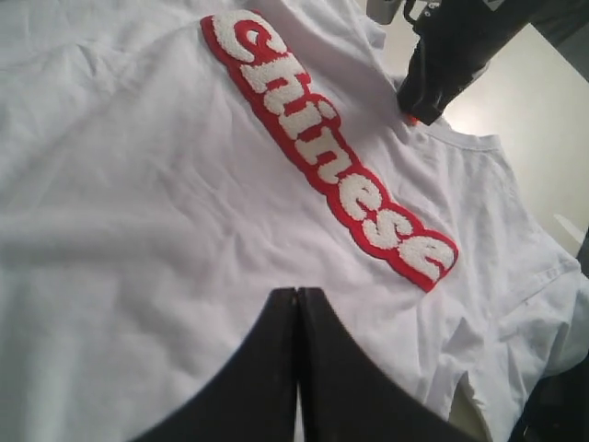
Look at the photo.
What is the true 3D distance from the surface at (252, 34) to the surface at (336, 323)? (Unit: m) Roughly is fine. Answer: 0.33 m
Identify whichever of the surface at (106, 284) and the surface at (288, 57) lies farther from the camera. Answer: the surface at (288, 57)
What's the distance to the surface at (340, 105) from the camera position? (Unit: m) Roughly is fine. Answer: 0.40 m
